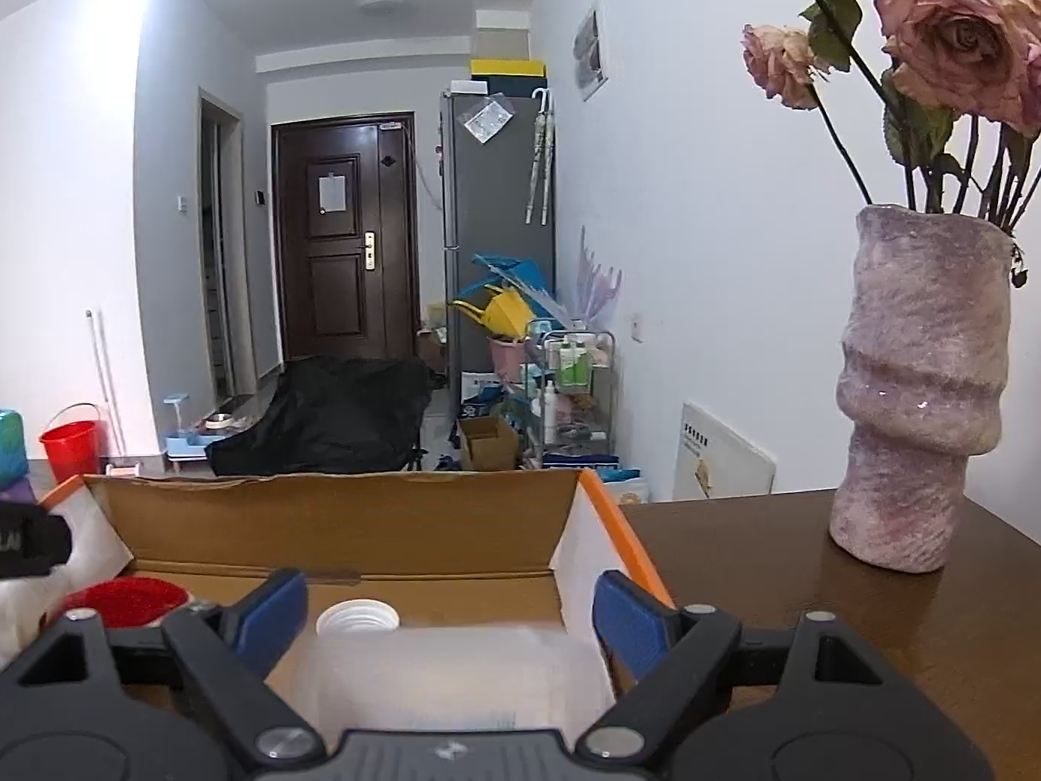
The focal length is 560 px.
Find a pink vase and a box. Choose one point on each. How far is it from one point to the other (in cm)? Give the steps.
Pink vase: pixel (921, 387), depth ≈ 25.3 cm
Box: pixel (490, 441), depth ≈ 211.4 cm
Gap in the image plane ≈ 15.0 cm
Depth gap = 211.4 − 25.3 = 186.1 cm
Straight-line distance = √(gap in the image plane² + depth gap²) = √(15.0² + 186.1²) = 186.7 cm
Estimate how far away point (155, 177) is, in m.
2.270
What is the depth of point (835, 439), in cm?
72.3
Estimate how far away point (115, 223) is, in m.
2.098
